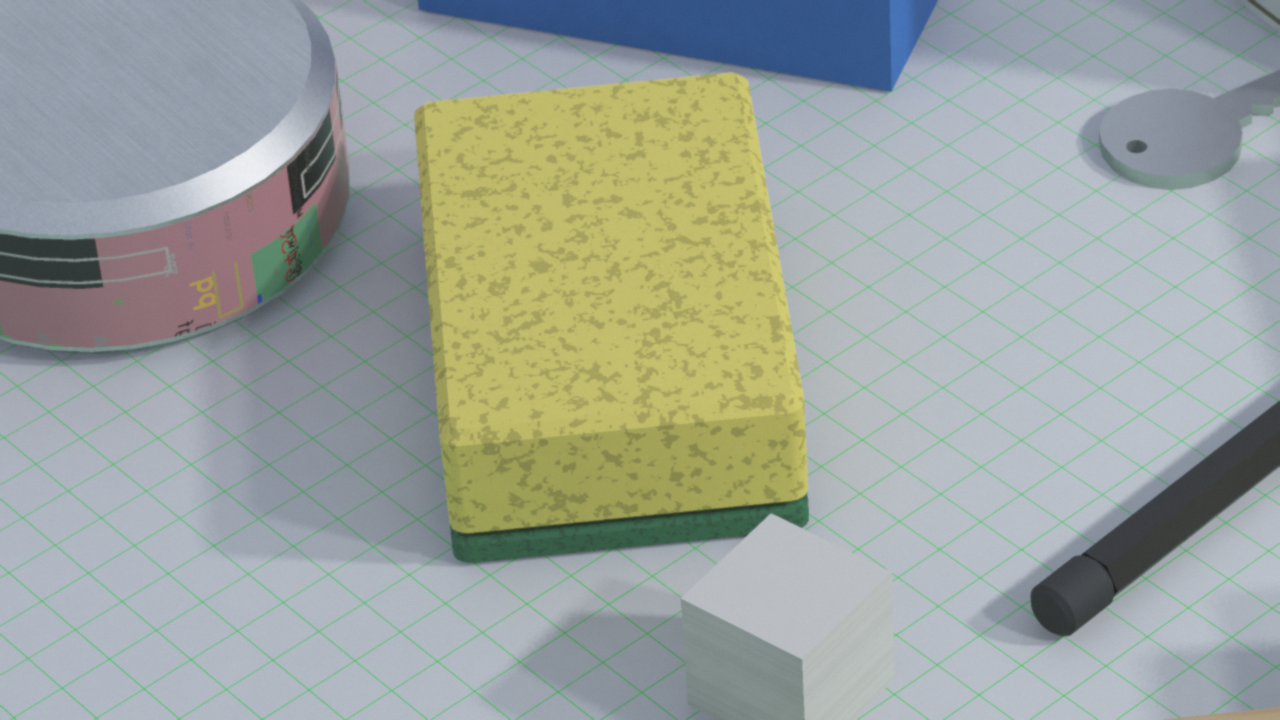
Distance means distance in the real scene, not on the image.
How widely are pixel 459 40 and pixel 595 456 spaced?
0.15 meters

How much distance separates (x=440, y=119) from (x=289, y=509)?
0.08 m

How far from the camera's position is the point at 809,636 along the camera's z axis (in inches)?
27.47

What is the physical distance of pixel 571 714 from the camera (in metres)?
0.72

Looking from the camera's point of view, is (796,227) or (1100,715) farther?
(796,227)

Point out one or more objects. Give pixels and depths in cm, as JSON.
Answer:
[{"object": "key", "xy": [1182, 133], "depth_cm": 82.3}]

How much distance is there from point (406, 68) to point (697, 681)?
18.6 centimetres

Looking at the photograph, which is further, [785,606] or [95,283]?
[95,283]

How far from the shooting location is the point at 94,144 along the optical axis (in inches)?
30.96

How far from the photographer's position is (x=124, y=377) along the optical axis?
0.79 metres

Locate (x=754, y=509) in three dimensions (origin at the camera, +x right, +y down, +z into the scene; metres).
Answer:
(0.019, 0.025, 0.748)

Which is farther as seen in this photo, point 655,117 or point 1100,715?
point 655,117

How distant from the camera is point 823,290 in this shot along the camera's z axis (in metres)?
0.80

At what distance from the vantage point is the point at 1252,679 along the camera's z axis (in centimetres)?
71.9

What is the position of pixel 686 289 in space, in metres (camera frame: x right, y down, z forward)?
(0.008, -0.012, 0.755)

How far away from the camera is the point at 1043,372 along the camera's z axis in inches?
30.67

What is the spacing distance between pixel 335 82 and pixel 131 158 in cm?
4.3

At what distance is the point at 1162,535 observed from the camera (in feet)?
2.41
